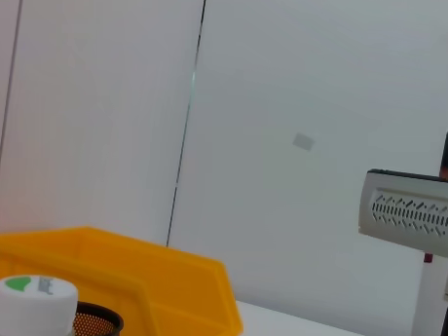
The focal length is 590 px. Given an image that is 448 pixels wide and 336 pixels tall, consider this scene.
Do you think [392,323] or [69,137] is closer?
[69,137]

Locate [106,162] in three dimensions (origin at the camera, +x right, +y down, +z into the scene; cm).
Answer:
(-15.2, -0.8, 77.4)

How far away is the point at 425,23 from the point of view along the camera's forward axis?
2.838ft

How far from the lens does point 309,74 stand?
91.5cm

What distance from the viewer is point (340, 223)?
2.935 feet

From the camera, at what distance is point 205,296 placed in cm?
59.9

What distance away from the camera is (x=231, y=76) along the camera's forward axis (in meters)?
0.95

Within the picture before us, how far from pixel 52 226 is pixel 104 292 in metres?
0.21

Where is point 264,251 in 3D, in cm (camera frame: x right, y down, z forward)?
(6.4, 13.2, 92.9)

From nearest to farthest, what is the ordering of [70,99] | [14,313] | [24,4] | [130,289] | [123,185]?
[14,313] → [130,289] → [24,4] → [70,99] → [123,185]

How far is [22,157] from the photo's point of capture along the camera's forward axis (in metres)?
0.62

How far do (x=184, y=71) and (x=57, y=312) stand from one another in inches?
29.64

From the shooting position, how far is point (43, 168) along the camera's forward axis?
25.87 inches

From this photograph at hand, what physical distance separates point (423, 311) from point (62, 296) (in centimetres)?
236.4

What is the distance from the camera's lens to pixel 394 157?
2.871 ft

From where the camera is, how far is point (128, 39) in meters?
0.78

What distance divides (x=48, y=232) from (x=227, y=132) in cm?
41.6

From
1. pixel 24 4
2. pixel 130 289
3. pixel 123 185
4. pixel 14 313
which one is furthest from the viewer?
pixel 123 185

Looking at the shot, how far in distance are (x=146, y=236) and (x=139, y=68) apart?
0.858 ft

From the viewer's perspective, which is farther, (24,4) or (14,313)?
(24,4)

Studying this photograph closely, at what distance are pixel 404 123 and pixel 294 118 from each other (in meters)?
0.16

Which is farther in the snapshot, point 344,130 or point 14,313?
point 344,130

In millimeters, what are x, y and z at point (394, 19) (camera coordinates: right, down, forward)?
(252, -218, 878)
